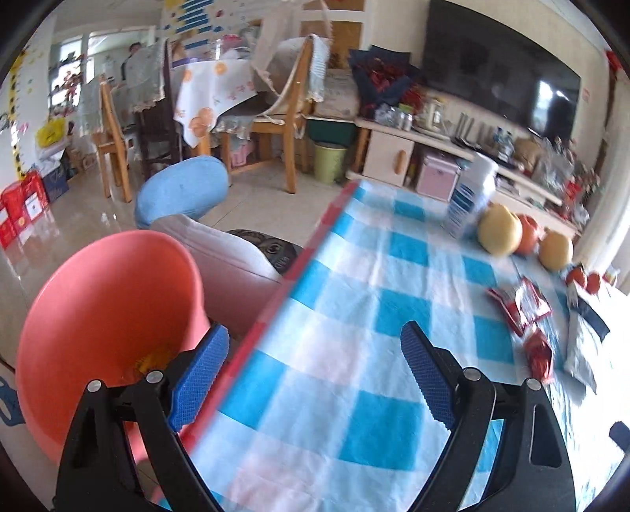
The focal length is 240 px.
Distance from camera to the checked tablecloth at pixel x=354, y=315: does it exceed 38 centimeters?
No.
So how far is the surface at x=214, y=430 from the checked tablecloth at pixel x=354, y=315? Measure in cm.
15 centimeters.
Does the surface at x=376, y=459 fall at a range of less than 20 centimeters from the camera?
Yes.
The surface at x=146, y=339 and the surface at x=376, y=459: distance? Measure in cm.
27 centimeters.
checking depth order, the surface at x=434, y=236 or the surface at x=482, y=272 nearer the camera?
The surface at x=482, y=272.
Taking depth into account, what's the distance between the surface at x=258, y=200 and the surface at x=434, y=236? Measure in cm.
112 centimeters.
